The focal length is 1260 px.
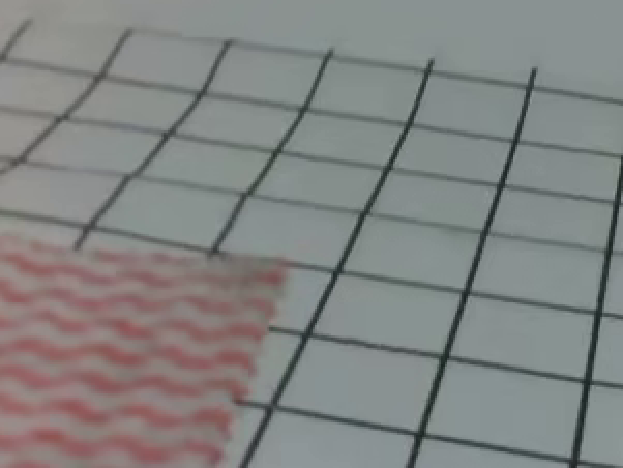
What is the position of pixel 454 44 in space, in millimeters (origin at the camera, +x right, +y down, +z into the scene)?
(68, -90, 603)

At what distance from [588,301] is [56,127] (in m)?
0.239

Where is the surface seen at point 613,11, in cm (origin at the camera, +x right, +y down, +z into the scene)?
(13.9, -10.2, 57.7)

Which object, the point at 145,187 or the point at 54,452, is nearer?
the point at 54,452

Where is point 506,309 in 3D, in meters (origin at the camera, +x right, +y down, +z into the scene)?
(0.068, 0.027, 0.439)

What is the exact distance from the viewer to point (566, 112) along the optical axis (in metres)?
0.557

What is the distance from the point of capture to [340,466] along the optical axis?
0.375 m

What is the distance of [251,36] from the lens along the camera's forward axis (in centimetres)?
62.4

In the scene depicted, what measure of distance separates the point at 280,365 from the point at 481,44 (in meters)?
0.245

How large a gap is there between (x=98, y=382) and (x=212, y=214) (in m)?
0.104

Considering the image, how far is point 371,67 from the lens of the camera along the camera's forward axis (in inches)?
23.40

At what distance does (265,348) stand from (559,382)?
0.324 ft

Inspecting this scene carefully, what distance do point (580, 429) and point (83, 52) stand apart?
0.322 metres

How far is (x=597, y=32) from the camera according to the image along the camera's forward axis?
584 mm

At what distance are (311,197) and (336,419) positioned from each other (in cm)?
13.1

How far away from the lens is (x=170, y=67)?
0.593m

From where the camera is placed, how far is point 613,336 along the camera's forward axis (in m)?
0.426

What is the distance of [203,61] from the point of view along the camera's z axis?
597mm

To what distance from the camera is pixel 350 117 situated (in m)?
0.557

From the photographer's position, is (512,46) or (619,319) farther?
(512,46)
